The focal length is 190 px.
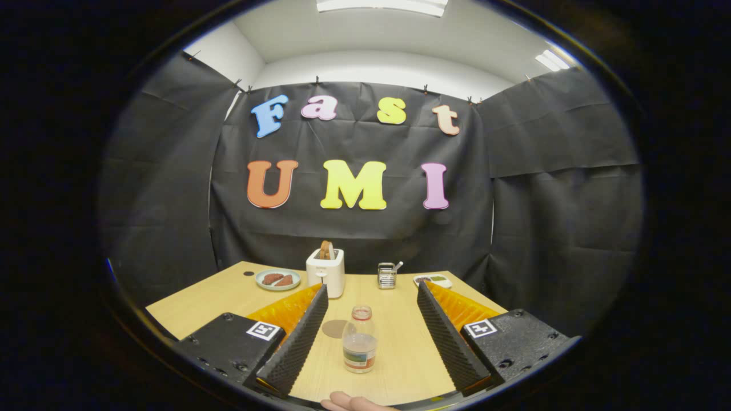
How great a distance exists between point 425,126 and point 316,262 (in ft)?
3.464

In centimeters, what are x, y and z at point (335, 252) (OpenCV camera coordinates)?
(-14.3, 18.6, 73.5)

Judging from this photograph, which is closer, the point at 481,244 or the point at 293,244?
the point at 293,244

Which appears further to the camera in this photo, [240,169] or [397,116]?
[397,116]

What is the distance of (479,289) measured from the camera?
0.995 meters

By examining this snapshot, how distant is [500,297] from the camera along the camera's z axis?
85.0 cm

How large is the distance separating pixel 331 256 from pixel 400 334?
1.285 ft

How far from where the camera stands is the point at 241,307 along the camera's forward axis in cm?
39.9

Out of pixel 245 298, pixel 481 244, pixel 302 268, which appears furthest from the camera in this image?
pixel 481 244

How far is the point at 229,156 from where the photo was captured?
86.1cm

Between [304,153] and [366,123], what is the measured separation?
0.414 metres

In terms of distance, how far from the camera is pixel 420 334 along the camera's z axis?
1.255 feet

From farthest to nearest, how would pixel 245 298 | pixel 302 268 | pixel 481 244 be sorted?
1. pixel 481 244
2. pixel 302 268
3. pixel 245 298

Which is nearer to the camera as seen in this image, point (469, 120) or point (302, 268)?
point (302, 268)

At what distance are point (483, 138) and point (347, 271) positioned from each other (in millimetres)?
1284

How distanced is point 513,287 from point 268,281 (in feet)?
4.210

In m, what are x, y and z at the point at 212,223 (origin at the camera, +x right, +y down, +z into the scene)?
(-0.953, 0.074, 0.821)

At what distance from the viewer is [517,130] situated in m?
0.757

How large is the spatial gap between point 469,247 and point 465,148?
2.300ft

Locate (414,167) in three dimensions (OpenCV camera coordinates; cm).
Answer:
(24.1, -28.3, 97.6)

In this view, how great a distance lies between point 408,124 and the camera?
101.4cm

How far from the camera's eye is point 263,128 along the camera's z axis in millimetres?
925

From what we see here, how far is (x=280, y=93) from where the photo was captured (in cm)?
94.7
